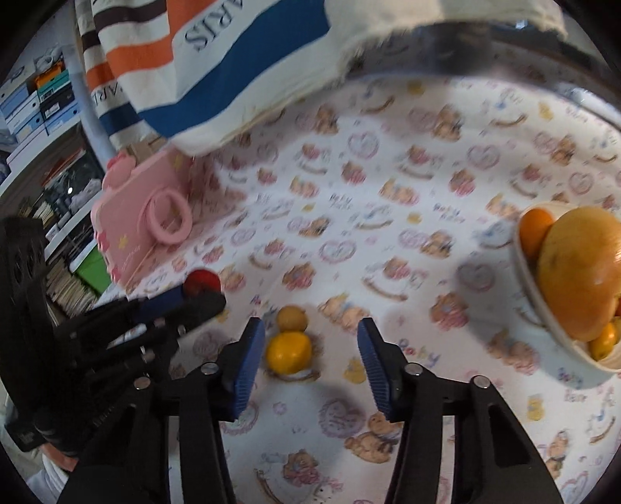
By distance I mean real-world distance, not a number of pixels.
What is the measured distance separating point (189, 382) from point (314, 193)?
0.938 ft

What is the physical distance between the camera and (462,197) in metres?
0.222

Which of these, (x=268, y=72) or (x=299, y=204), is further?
(x=299, y=204)

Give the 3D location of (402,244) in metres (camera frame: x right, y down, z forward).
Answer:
(0.086, -0.016, 0.211)

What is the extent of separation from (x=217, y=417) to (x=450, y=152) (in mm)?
267

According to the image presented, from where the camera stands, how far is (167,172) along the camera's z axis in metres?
0.322

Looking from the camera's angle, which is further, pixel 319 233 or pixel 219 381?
pixel 319 233

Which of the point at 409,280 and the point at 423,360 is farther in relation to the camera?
the point at 409,280

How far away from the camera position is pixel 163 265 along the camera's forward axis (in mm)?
324

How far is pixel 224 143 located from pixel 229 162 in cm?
10.1

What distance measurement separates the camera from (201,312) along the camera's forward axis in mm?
131

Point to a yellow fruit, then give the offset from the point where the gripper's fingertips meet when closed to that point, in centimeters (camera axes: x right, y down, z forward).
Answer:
(289, 354), offset (-1.4, 2.1, 1.1)

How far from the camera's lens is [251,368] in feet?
0.300

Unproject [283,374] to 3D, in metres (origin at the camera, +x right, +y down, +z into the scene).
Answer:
(-0.017, 0.073, 0.142)

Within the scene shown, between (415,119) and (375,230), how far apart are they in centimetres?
12.2

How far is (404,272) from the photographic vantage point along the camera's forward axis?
0.617 ft

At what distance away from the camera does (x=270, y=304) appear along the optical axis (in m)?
0.203

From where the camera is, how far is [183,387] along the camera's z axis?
0.065 metres
